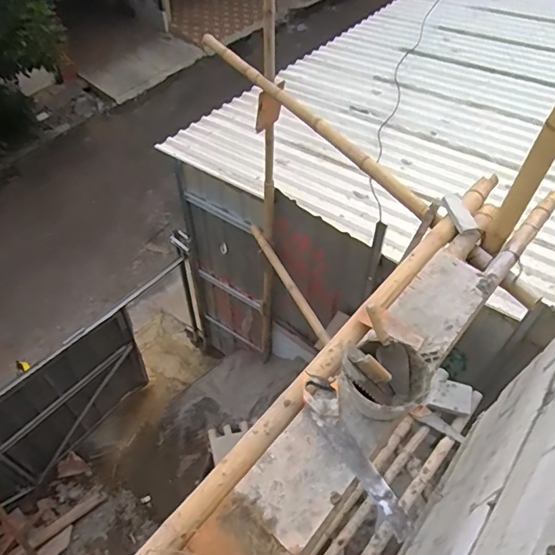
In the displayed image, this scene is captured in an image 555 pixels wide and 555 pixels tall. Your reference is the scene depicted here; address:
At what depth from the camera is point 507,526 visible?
996 mm

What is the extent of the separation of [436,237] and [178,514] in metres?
1.35

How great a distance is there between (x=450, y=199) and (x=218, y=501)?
1.45 meters

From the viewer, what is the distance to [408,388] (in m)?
1.46

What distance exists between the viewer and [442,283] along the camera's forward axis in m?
1.76

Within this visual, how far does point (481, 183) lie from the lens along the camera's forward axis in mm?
2079

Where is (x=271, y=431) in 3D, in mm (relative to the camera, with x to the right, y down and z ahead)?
(-17, 461, 1448)

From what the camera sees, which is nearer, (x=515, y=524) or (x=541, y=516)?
(x=541, y=516)

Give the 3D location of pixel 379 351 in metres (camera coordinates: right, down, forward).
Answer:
(0.311, 0.226, 1.476)

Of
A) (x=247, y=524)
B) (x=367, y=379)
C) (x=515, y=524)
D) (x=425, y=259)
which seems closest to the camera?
(x=515, y=524)

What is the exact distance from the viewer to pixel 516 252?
1897 millimetres

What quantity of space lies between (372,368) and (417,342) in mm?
269

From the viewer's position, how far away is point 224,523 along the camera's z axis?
1273 mm

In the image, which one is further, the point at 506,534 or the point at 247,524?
the point at 247,524

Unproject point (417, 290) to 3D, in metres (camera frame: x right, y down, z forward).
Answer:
(0.504, 0.045, 1.737)

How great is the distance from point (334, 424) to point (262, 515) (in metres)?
0.32

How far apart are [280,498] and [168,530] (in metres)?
0.31

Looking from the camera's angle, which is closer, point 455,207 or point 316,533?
point 316,533

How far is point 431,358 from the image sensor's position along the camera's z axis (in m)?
1.57

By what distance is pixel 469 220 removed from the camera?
1966 mm

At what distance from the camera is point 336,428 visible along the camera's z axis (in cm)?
140.7

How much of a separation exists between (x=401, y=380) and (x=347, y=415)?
0.20 m

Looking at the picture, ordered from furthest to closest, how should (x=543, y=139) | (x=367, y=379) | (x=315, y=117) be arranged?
(x=315, y=117)
(x=543, y=139)
(x=367, y=379)
